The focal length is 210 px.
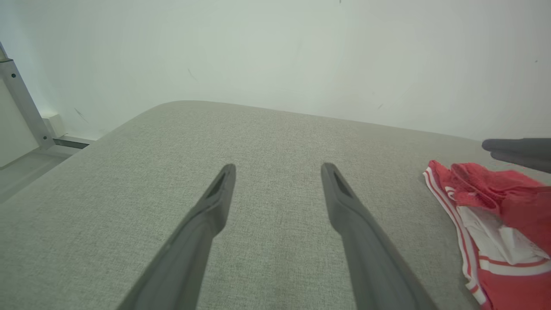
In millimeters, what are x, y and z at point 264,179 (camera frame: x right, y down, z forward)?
(-15, 20, 268)

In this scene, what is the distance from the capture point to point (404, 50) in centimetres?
54.3

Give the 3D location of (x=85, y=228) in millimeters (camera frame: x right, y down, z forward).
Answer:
(-191, 66, 202)

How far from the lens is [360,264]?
0.217ft

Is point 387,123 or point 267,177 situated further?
point 387,123

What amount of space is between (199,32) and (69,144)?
2.246 ft

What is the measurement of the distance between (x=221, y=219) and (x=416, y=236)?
227 mm

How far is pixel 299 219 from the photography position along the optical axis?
0.226 meters

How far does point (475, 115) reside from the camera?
23.97 inches

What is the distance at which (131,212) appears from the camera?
0.722 ft

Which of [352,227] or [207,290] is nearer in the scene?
[352,227]

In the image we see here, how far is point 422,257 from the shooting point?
204 millimetres

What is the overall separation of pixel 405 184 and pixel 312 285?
0.193 metres

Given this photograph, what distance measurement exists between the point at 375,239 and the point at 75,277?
9.33 inches

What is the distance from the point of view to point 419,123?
0.643 meters

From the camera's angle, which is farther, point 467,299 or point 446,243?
point 446,243

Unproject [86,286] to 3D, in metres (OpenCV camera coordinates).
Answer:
(-0.156, 0.102, 0.164)

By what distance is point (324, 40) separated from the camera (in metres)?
0.552

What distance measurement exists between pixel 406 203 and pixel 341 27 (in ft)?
1.597

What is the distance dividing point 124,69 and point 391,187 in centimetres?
79.2

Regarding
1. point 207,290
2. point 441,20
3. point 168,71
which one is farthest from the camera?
point 168,71

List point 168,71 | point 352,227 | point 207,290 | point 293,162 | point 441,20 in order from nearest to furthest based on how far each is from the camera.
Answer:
point 352,227
point 207,290
point 293,162
point 441,20
point 168,71

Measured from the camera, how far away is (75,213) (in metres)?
0.215
